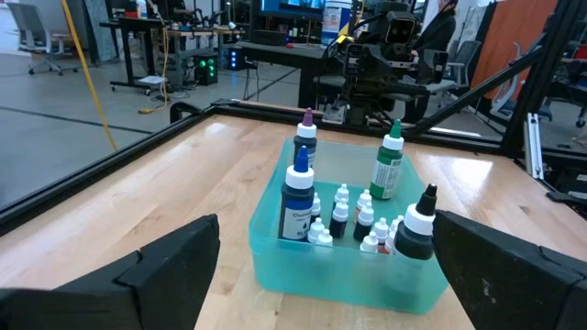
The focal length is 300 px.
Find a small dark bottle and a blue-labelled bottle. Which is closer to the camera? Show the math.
Small dark bottle: pixel (413, 243), depth ~ 24.2 cm
Blue-labelled bottle: pixel (296, 188), depth ~ 29.0 cm
Compare the depths: 24.2 < 29.0
Answer: small dark bottle
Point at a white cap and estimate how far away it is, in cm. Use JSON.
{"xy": [316, 227], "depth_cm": 30.0}
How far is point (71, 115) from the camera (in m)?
2.76
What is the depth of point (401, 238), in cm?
25.0
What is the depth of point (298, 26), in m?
1.30
